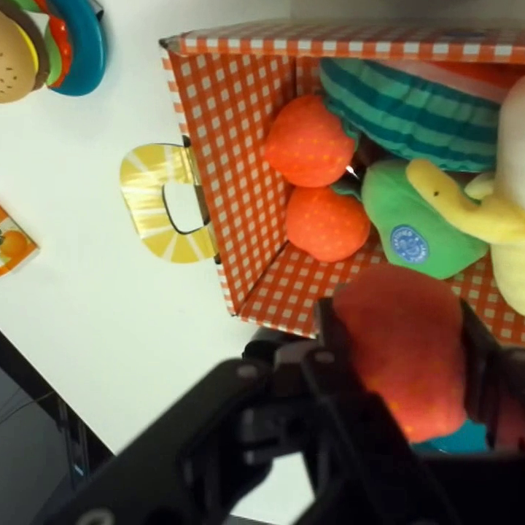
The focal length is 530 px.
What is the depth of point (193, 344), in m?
0.584
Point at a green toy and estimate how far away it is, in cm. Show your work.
Pixel: (420, 215)
Edges: (364, 178), (458, 273)
Size in the image = √((458 - 364)² + (273 - 178)²) = 134 px
True size ≈ 7.5 cm
Depth = focal length × true size / size in the image = 530 × 7.5 / 134 = 29.7 cm
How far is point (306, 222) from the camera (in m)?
0.333
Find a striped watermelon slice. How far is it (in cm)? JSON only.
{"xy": [412, 114], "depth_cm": 25.1}
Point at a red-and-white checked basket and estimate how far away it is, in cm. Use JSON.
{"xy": [230, 182], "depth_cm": 30.2}
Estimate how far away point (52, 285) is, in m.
0.621
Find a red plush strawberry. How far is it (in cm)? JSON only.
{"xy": [405, 357], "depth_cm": 15.1}
